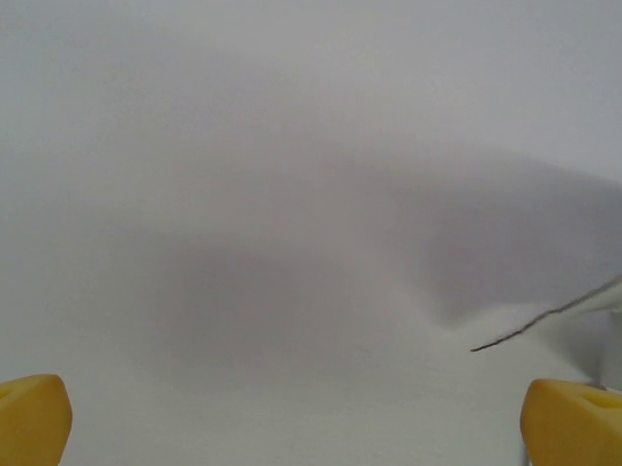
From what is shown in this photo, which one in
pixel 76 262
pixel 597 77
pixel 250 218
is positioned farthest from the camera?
pixel 597 77

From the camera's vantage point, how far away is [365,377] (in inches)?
8.26

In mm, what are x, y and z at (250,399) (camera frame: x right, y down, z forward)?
(-26, 73, 196)

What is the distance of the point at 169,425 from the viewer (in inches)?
7.28

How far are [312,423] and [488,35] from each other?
0.27 meters

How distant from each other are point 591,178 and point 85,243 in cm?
28.8

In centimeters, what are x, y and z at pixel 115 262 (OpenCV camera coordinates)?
(-8.9, 1.3, 20.4)

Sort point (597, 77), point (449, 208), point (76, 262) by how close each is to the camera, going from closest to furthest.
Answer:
point (76, 262) → point (449, 208) → point (597, 77)

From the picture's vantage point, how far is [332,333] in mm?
214

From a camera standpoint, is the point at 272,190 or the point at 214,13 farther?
the point at 214,13

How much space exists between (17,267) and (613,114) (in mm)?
358

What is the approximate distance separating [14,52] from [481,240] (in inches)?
10.50

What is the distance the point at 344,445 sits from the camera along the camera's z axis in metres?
0.20

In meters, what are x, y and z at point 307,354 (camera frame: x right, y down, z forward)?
(-0.002, 0.056, 0.208)

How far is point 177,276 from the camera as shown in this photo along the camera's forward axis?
0.681 ft

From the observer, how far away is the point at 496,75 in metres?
0.29

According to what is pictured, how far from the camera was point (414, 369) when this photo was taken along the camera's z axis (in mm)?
216

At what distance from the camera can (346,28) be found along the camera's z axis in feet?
0.92

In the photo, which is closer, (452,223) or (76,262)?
(76,262)

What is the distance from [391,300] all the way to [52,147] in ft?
0.60

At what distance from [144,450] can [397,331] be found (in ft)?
0.41

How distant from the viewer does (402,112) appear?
26.7 centimetres

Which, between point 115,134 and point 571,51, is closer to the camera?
point 115,134
